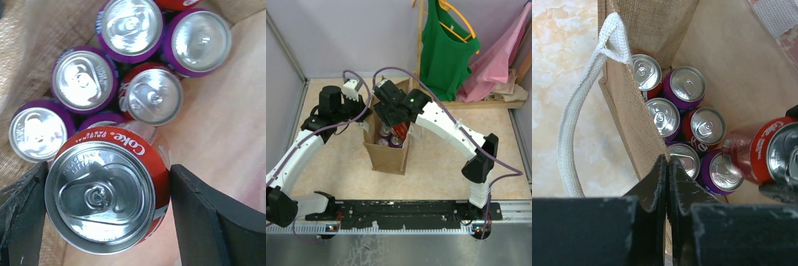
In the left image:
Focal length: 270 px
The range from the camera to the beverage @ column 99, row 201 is 120 mm.
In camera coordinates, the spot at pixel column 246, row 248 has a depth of 64 mm.
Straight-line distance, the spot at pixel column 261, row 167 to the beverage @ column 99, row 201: 93 mm.
